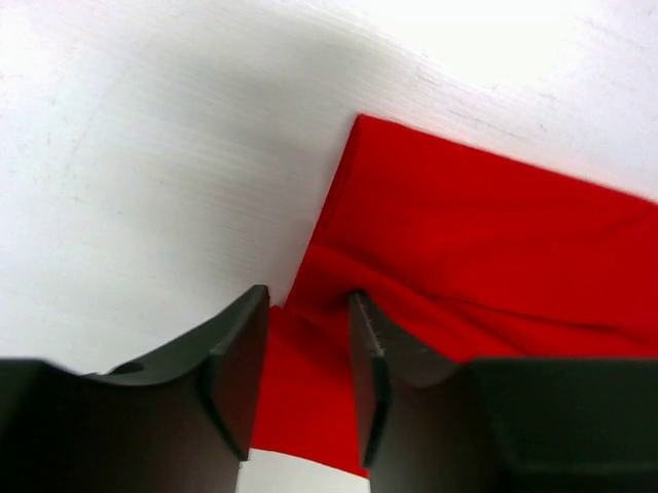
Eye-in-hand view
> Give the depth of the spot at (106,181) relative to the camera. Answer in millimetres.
164 mm
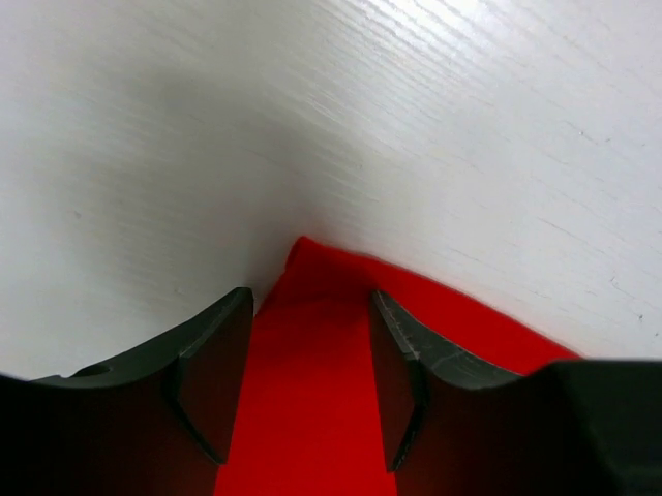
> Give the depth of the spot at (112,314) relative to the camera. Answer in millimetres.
148 mm
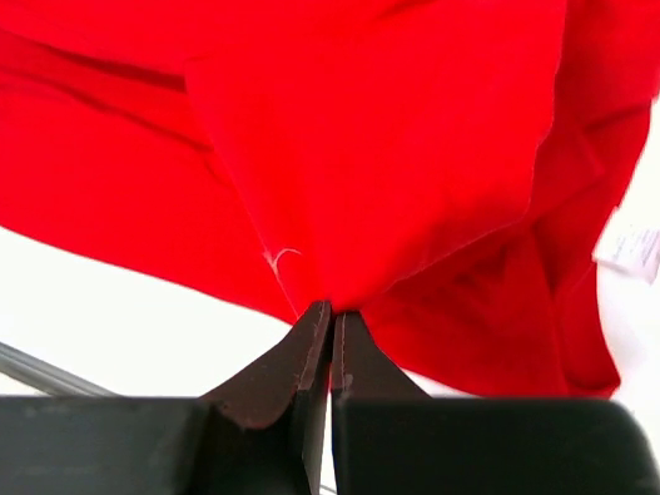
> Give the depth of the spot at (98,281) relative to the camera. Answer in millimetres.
381 mm
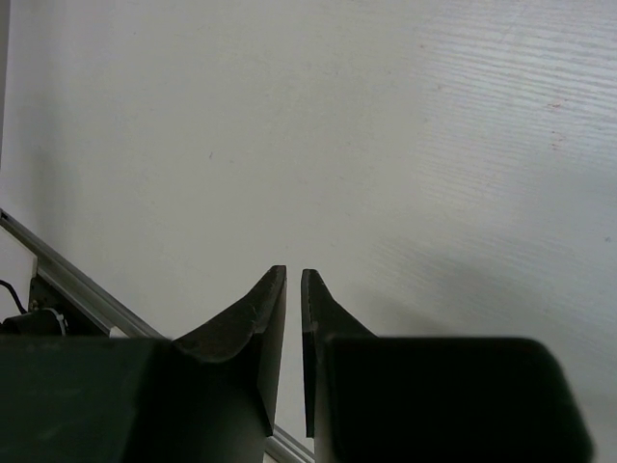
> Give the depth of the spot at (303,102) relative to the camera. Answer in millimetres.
291 mm
